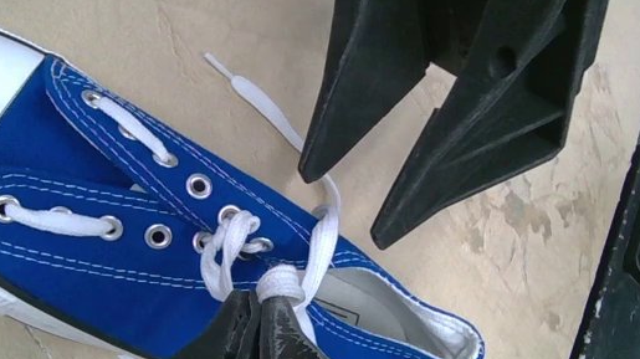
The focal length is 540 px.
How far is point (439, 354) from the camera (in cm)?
21.6
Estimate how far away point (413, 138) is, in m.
0.325
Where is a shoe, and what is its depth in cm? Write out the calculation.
Position in the image: (114, 250)
Endpoints: (77, 341), (192, 142)
Apparent size = √((192 - 77)² + (341 - 142)²) = 230 px
Actual size ≈ 8.4 cm
Distance from the camera = focal length · actual size / apparent size = 540 · 8.4 / 230 = 19.7 cm
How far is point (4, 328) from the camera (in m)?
0.200
